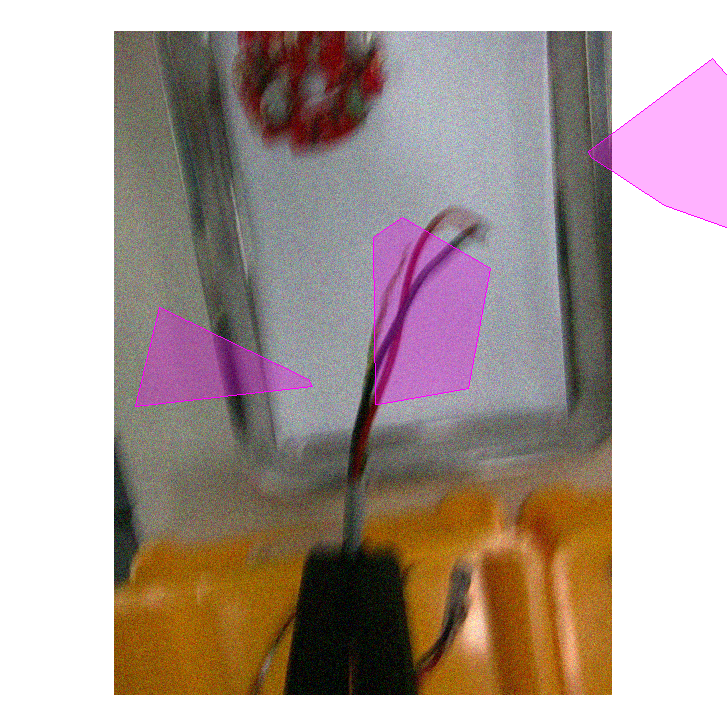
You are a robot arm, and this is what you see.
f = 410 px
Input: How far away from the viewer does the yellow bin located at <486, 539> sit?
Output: 24.1 centimeters.
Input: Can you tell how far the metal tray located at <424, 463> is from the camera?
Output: 27.5 centimeters.
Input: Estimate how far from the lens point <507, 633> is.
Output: 30.4 centimeters.
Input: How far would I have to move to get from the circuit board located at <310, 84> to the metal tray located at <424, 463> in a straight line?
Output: 25.8 centimeters.
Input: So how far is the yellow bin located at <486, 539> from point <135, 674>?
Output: 26.7 centimeters.
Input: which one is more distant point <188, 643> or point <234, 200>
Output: Point <188, 643>.
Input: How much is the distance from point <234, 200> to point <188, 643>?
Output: 35.1 centimeters.
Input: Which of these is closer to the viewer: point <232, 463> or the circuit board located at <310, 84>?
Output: The circuit board located at <310, 84>.
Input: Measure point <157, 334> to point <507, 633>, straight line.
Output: 34.3 centimeters.
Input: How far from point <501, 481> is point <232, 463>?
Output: 20.3 centimeters.
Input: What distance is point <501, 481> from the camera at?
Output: 30.6 centimeters.
